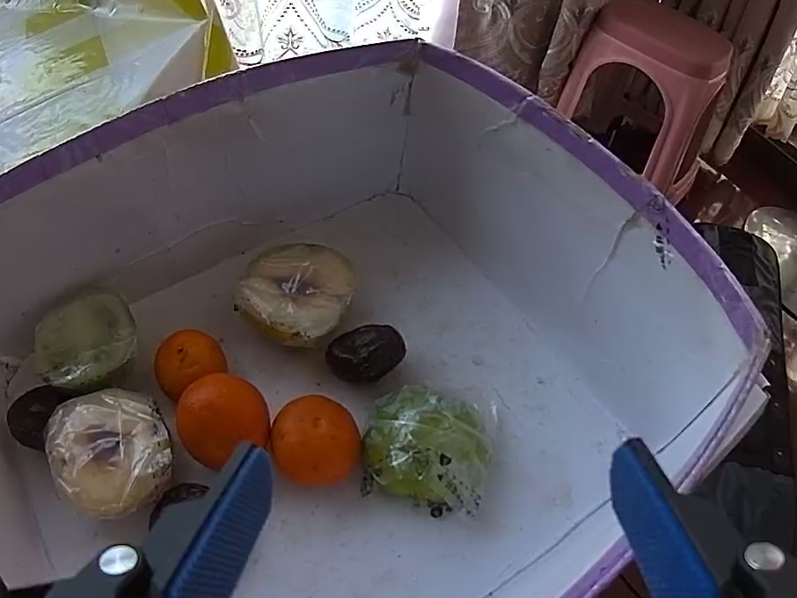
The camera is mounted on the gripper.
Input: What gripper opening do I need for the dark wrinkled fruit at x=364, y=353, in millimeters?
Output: 39 millimeters
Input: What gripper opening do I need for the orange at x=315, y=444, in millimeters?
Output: 39 millimeters
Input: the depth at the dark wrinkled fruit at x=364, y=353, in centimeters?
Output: Looks like 25.7 centimeters.
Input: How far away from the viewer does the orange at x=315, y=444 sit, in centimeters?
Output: 22.0 centimeters.
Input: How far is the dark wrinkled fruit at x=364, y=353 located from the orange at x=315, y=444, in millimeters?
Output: approx 54 millimeters
